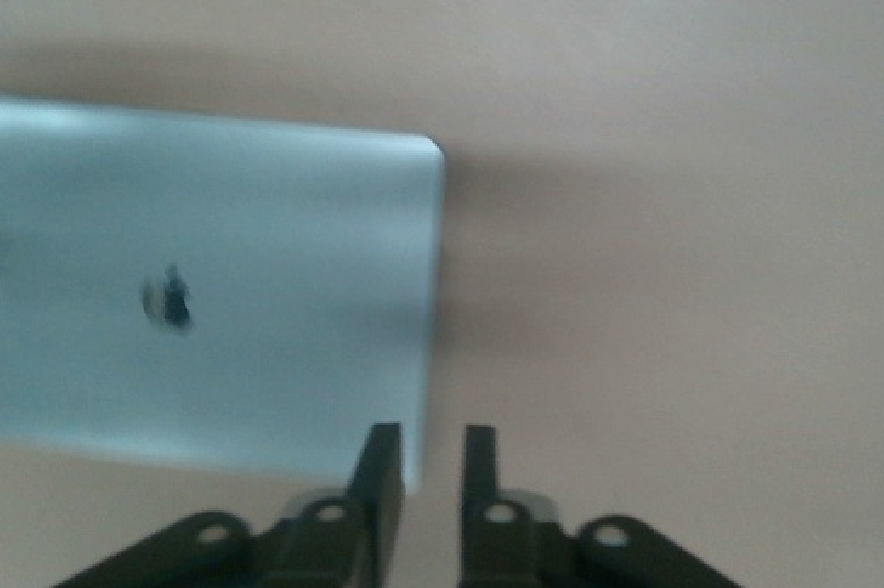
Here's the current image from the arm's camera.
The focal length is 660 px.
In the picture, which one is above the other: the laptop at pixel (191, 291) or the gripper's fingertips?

the laptop at pixel (191, 291)

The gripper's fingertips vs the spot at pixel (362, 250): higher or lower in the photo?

lower

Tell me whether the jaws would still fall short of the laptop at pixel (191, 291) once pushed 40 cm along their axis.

no

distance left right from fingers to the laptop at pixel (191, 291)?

left: 15.2 cm

